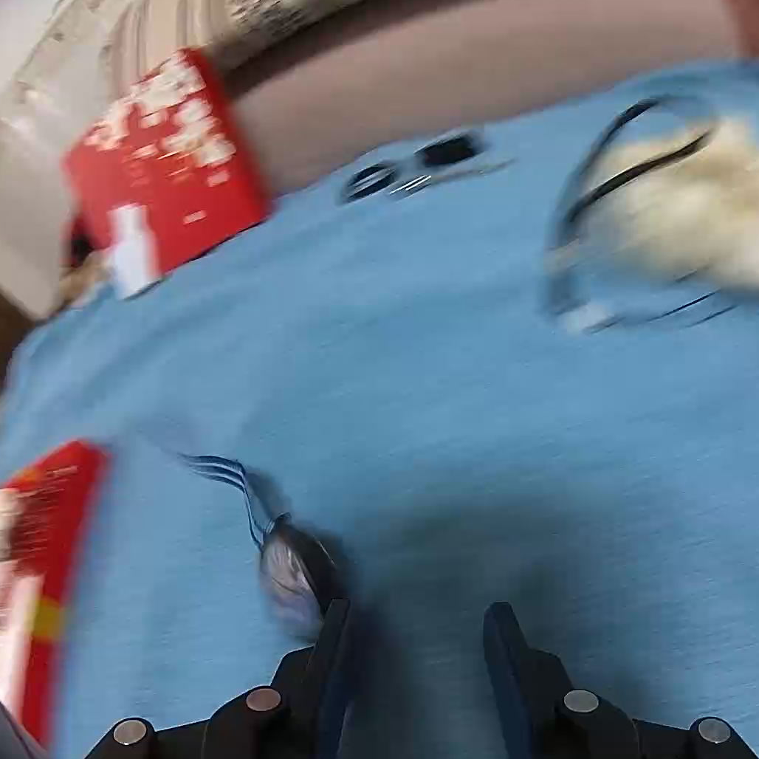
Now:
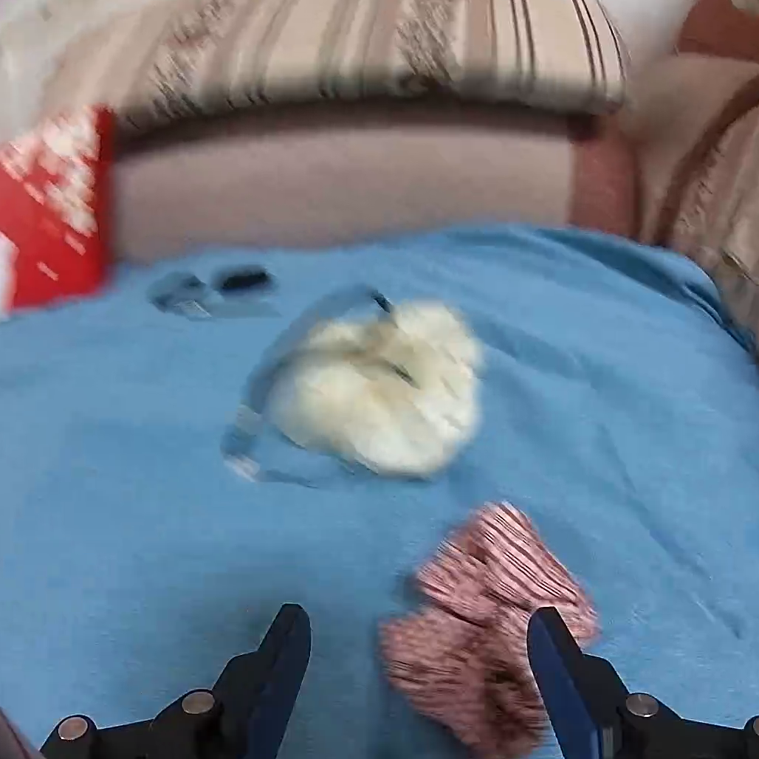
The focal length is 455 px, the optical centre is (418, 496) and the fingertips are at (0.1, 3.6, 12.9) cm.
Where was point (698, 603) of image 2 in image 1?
out of view
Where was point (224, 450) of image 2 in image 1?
[539, 306]
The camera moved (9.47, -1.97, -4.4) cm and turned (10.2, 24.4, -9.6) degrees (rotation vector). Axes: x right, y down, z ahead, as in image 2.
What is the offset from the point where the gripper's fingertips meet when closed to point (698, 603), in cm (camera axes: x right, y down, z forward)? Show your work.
Same point in image 1: out of view, so can't triangulate
Depth ≈ 19.2 cm
Right of the camera ≈ 14.0 cm
Down from the camera ≈ 5.4 cm
From the fingertips = (right, down, depth) - fingertips = (14.0, 5.4, 19.2) - (0.1, 3.6, 12.9) = (13.9, 1.8, 6.3) cm
Is that point where the fingertips would close? no
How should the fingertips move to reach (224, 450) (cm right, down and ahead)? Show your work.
Same point in image 1: (539, 306)
Lens distortion: too large to triangulate
Depth ≈ 24.7 cm
Right of the camera ≈ -11.3 cm
Down from the camera ≈ -2.7 cm
From the fingertips = (right, down, depth) - fingertips = (-11.3, -2.7, 24.7) - (0.1, 3.6, 12.9) = (-11.4, -6.3, 11.8) cm
Is that point where the fingertips would close? no
